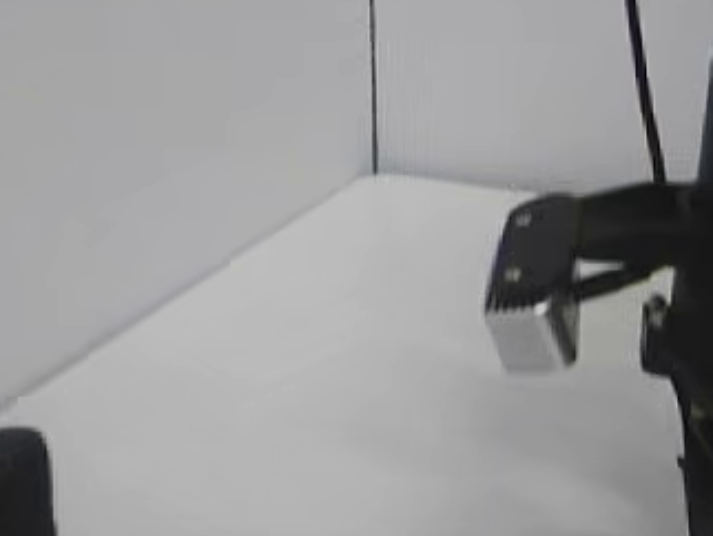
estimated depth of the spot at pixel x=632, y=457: 470 millimetres
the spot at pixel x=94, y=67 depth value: 530 millimetres
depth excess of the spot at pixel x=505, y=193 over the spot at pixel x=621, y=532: 346 millimetres
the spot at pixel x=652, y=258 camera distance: 331 millimetres
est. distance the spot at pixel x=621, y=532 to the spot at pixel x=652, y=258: 140 millimetres
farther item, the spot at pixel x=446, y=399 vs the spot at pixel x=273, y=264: The spot at pixel x=273, y=264
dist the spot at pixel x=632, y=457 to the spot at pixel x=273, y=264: 268 millimetres
